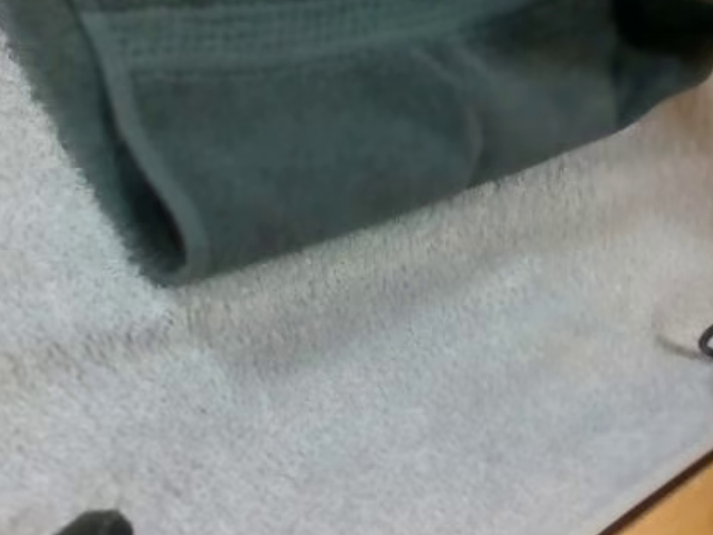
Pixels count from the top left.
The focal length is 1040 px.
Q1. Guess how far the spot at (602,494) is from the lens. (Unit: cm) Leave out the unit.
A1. 42.6

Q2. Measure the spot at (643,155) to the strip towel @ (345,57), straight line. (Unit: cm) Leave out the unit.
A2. 18.6

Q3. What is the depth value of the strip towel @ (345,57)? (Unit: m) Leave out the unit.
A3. 0.391

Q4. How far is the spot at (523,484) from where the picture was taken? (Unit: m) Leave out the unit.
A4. 0.403

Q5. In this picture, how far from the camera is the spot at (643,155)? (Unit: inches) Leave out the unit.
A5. 19.9

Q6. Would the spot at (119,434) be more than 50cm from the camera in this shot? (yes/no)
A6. no

